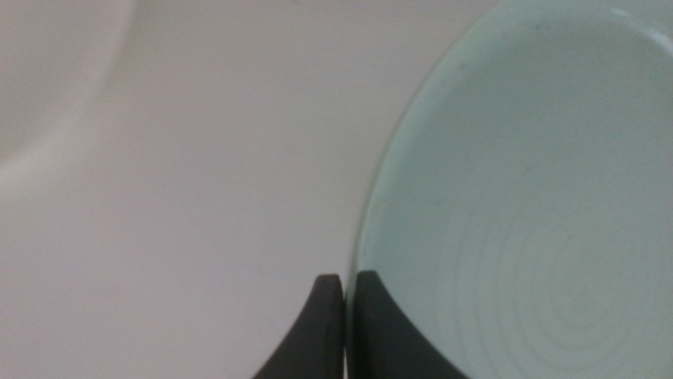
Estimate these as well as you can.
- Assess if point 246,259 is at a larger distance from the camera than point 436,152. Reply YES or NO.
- YES
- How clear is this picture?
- It is rather soft and hazy, with dull, low-contrast lighting.
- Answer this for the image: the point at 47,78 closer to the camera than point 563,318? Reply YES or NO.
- NO
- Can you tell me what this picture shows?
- A close view of a pale green round dish on a plain light surface, with dark gripper tips at its rim and the curved edge of a whitish object in the upper left corner.
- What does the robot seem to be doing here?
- It seems to be gripping or about to grip the rim of a dish, perhaps to move it.
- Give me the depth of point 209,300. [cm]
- Looks like 20.8 cm.
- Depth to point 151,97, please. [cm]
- Point 151,97 sits about 20.7 cm away.
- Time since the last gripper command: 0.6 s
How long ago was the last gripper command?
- 0.6 s ago
